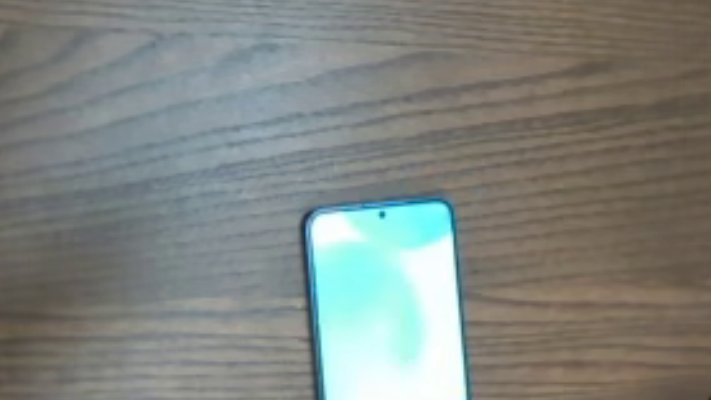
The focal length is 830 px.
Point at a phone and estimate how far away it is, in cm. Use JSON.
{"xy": [383, 256], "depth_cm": 39.6}
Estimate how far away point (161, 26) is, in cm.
37.8
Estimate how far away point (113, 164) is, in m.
0.37
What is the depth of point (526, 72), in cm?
43.6
